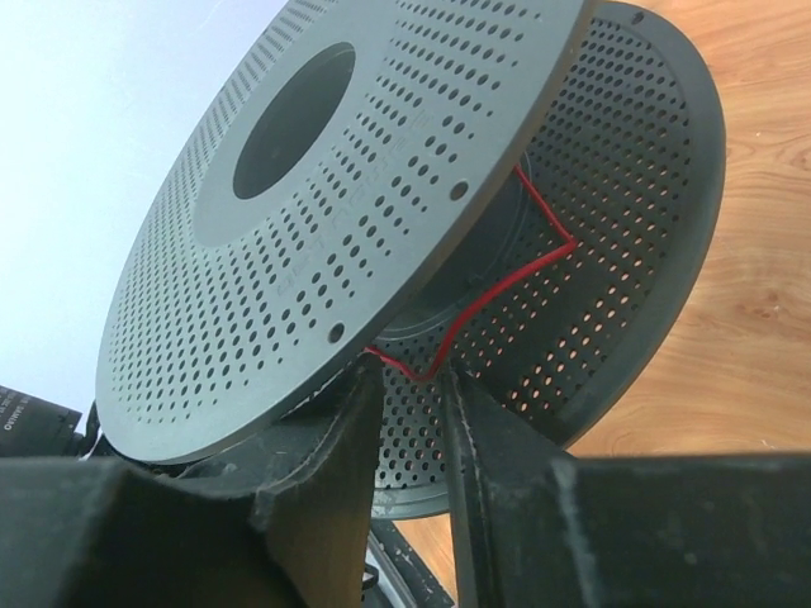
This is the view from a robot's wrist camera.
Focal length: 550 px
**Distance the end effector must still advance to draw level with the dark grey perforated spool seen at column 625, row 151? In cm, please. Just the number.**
4.4

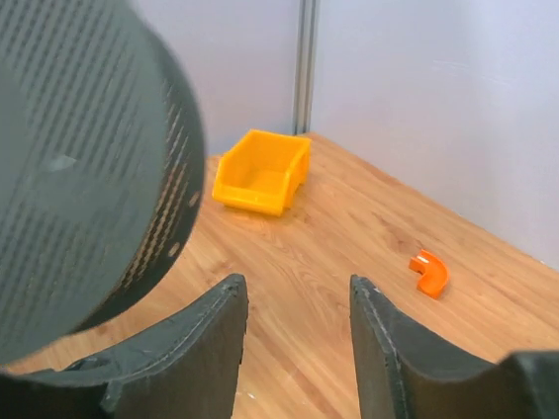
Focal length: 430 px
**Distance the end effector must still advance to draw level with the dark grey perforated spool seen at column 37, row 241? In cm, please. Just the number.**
1.9

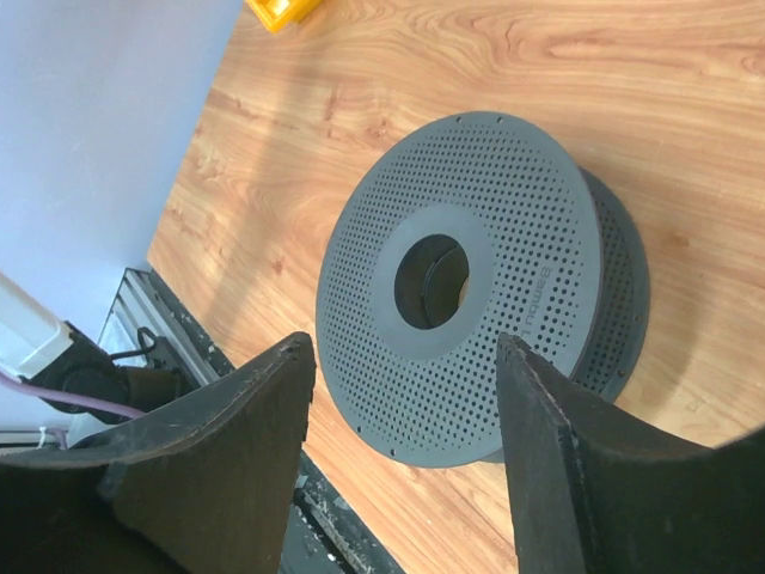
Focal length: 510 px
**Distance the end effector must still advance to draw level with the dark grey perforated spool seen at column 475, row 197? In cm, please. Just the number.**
13.1

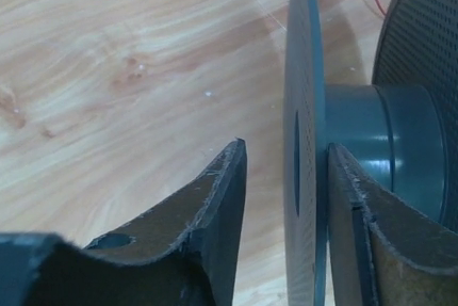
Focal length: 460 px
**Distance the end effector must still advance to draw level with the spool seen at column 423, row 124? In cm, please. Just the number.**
3.2

